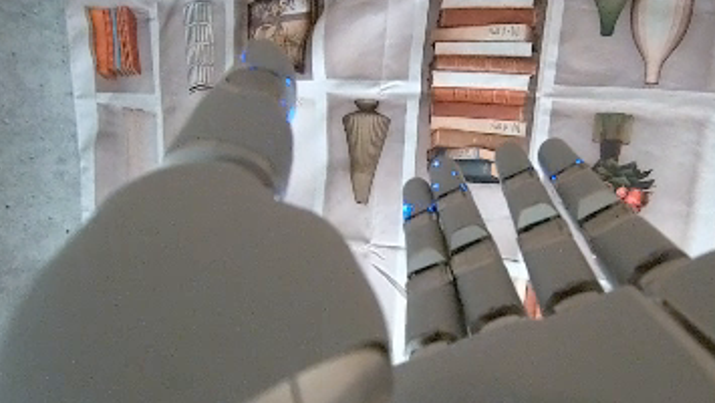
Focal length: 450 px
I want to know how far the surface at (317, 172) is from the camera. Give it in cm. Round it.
69cm
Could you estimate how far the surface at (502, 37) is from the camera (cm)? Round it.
52cm
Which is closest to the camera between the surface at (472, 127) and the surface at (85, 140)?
the surface at (472, 127)
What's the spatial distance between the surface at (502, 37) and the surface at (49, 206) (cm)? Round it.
90cm
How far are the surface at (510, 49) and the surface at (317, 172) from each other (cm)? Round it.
32cm
